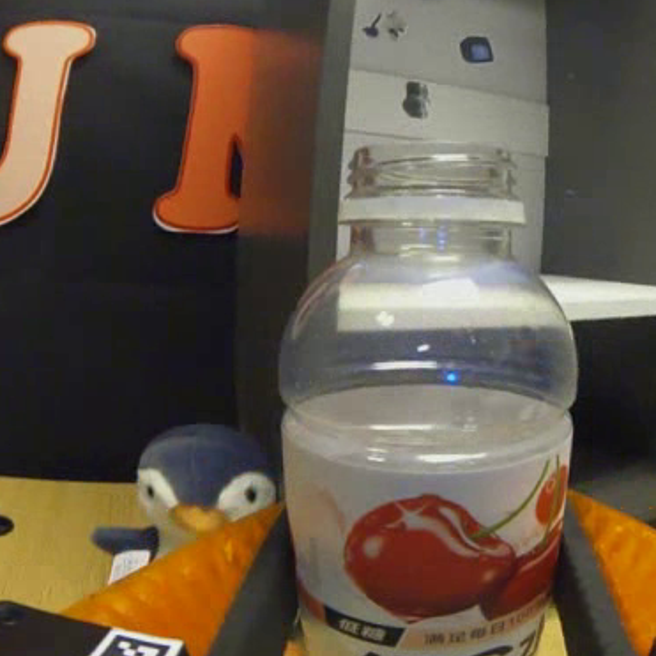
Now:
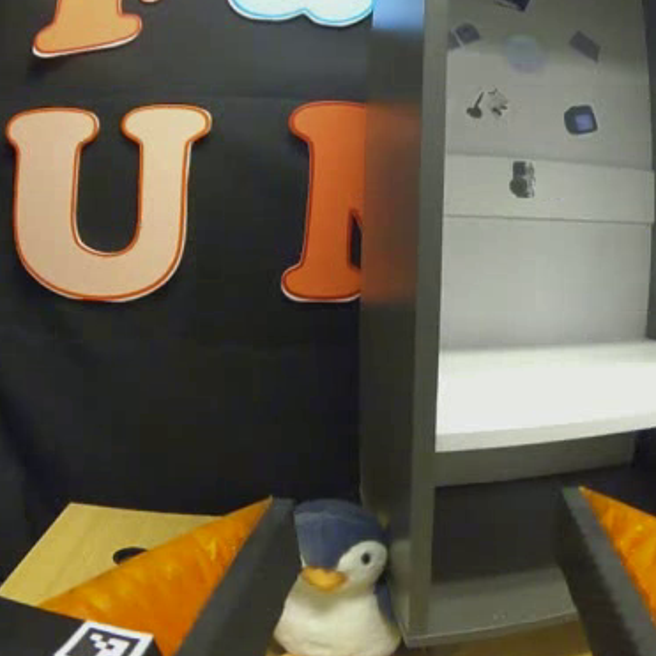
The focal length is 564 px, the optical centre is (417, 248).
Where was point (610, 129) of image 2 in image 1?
[505, 62]
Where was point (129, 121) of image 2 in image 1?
[12, 37]
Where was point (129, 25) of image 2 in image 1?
out of view
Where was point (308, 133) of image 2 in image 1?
[194, 55]
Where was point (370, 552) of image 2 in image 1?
[255, 487]
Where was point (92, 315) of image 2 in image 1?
out of view
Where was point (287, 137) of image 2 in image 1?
[172, 58]
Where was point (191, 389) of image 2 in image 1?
[52, 332]
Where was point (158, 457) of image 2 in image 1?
[16, 413]
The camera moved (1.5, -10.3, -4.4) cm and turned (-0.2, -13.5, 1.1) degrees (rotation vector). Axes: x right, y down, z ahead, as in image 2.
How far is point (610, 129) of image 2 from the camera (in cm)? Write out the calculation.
Same point in image 1: (505, 62)
Lens distortion: too large to triangulate
Depth: about 70.3 cm
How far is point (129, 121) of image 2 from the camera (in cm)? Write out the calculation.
Same point in image 1: (12, 37)
Lens distortion: too large to triangulate
Depth: about 69.9 cm
